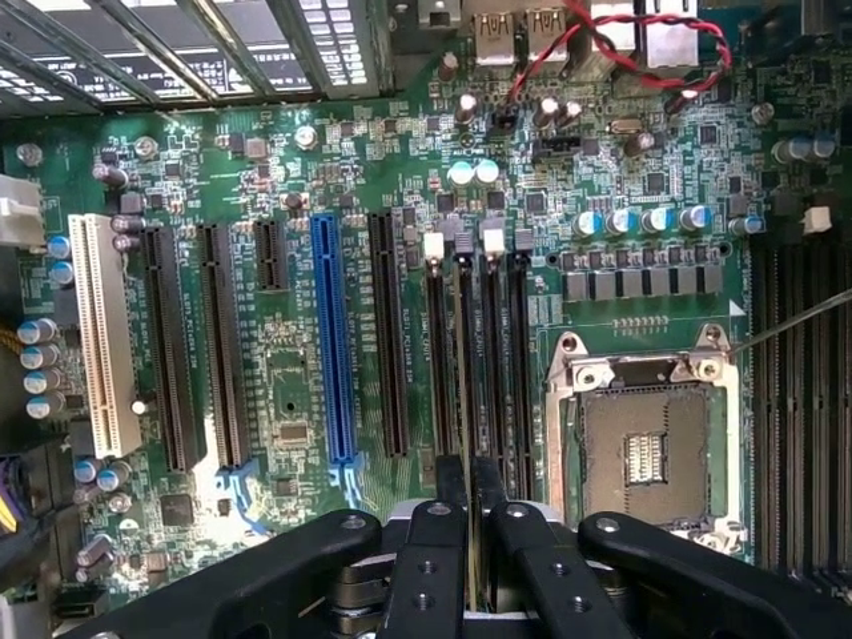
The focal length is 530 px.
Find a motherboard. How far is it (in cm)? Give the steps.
Pixel: (297, 305)
Endpoints: (28, 341), (751, 291)
Size in pixels = √((751 - 28)² + (341 - 291)²) = 725 px
Actual size ≈ 27.0 cm
Distance from the camera = focal length × actual size / size in pixels = 530 × 27.0 / 725 = 19.7 cm
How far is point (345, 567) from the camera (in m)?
0.10
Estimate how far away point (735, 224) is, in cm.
19.6
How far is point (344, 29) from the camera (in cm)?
14.0
